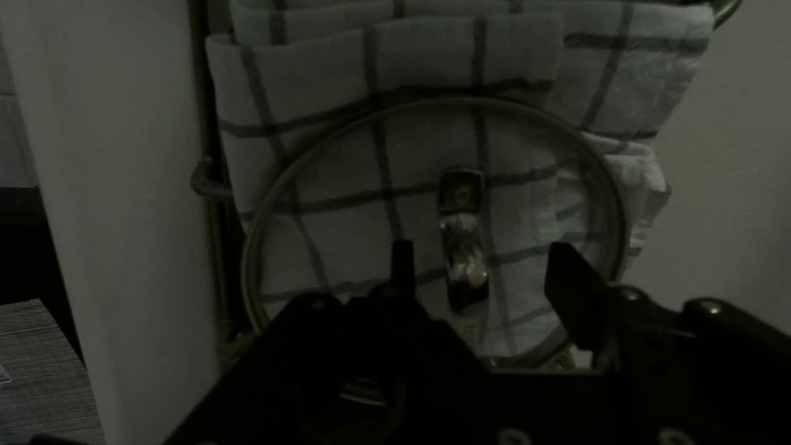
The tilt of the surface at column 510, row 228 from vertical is 88°.
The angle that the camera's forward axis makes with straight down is 28°.
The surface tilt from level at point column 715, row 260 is 0°.
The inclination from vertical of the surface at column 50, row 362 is 89°.
